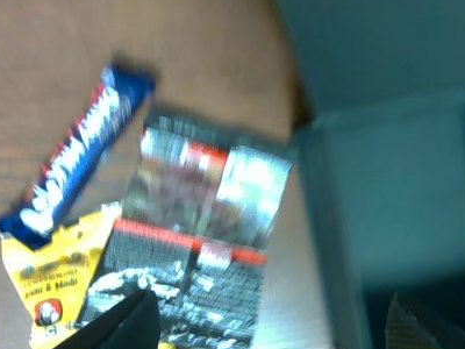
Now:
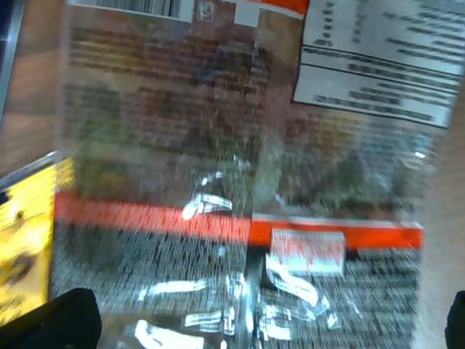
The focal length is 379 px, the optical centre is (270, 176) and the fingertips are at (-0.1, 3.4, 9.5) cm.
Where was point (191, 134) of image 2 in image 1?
[175, 204]
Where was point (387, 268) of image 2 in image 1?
[249, 267]
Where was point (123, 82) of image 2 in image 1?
[153, 180]
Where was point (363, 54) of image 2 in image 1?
[245, 182]
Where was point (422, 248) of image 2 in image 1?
[266, 262]
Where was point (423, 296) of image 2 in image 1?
[265, 284]
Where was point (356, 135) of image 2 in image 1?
[240, 213]
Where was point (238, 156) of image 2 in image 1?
[193, 212]
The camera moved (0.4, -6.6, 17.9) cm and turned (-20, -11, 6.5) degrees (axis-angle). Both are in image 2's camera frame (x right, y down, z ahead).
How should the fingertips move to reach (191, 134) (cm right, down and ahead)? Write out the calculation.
In image 1: (175, 204)
Lens distortion: small
Corrected for the turn = (175, 204) rotated by (20, 11, -6.5) degrees = (245, 77)
Disparity in y = 77 - 134 = -57 px
Pixels from centre = 77 - 176 = -99 px
Depth = (focal length * move down - pixels from centre * move ahead) / disparity = (379 * (-6.6) - (-99) * 17.9) / (-57) = (-2501.4 - (-1772.1)) / (-57) = -729.3 / (-57) = 12.8 cm
Right of the camera = (x - centre x) * depth / focal length = (191 - 270) * 12.8 / 379 = -2.7 cm
Down from the camera = (y - centre y) * depth / focal length = (134 - 176) * 12.8 / 379 = -1.4 cm
From the fingertips = (right, down, depth) - fingertips = (-2.7, -1.4, 12.8) - (-0.1, 3.4, 9.5) = (-2.6, -4.8, 3.3) cm
Between the fingers? no
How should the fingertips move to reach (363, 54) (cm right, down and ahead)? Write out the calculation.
In image 1: (245, 182)
Lens distortion: small
Corrected for the turn = (245, 182) rotated by (20, 11, -6.5) degrees = (312, 43)
Disparity in x = 312 - 363 = -51 px
Pixels from centre = 312 - 270 = 42 px
Depth = (focal length * move right - pixels from centre * move ahead) / disparity = (379 * 0.4 - 42 * 17.9) / (-51) = (151.6 - 751.8) / (-51) = -600.2 / (-51) = 11.8 cm
Right of the camera = (x - centre x) * depth / focal length = (363 - 270) * 11.8 / 379 = 2.9 cm
Down from the camera = (y - centre y) * depth / focal length = (54 - 176) * 11.8 / 379 = -3.8 cm
From the fingertips = (right, down, depth) - fingertips = (2.9, -3.8, 11.8) - (-0.1, 3.4, 9.5) = (3.0, -7.2, 2.3) cm
Between the fingers? no
